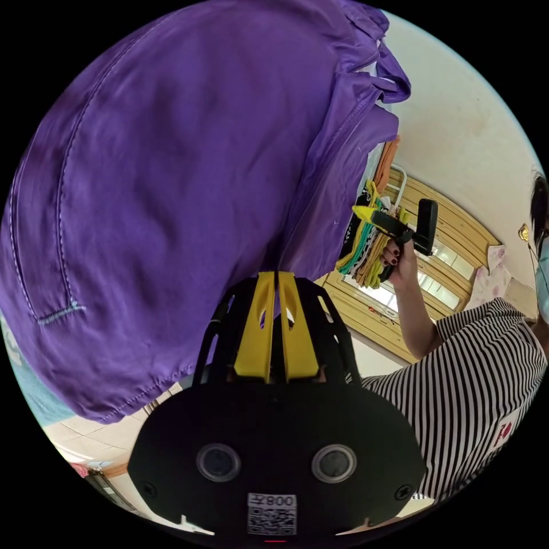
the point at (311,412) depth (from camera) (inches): 1.7
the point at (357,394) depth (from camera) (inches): 1.8
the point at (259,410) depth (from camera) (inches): 1.7
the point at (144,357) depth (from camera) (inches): 3.6
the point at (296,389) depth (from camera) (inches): 2.0
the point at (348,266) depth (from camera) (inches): 26.1
